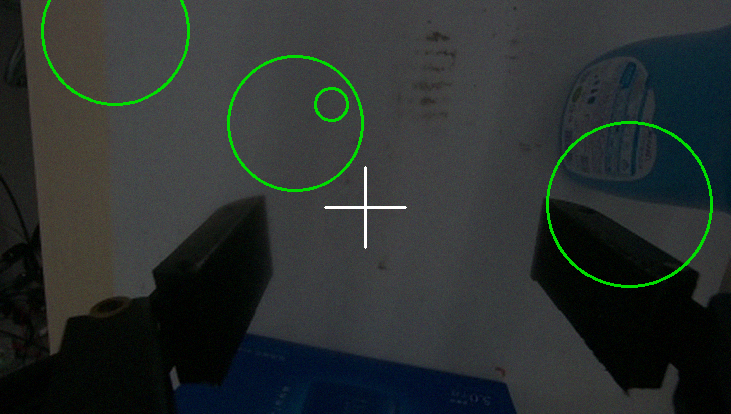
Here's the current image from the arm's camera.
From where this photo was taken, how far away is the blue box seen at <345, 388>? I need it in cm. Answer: 27.9 centimeters.
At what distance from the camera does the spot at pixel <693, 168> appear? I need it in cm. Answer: 14.3 centimeters.
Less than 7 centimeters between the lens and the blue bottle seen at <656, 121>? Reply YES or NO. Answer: NO.
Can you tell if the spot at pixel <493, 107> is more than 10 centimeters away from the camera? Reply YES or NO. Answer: YES.
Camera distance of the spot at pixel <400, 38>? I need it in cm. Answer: 27.2 centimeters.
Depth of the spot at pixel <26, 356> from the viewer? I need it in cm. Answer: 122.1 centimeters.
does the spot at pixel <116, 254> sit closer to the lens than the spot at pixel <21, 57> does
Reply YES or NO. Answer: YES.
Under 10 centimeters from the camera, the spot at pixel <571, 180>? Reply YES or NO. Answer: NO.
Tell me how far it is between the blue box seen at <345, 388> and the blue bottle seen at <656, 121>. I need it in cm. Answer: 25.4 centimeters.
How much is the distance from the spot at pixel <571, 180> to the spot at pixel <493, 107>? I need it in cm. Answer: 7.9 centimeters.
